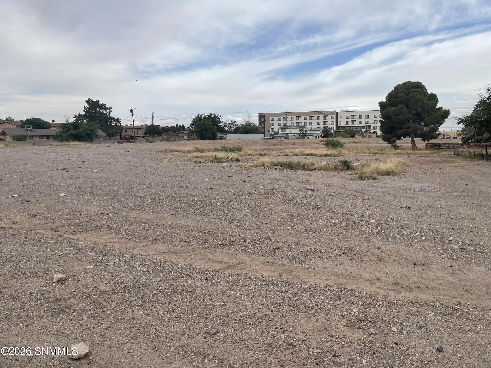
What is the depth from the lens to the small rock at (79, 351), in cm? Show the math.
Edge pixels: (70, 350), (88, 350)
True size across the line of sight ≈ 13.1 cm
Apparent size = 88 − 70 = 18 px
Focal length ≈ 370 px
Depth = focal length × true size ÷ apparent size = 370 × 13.1 ÷ 18 = 269.3 cm
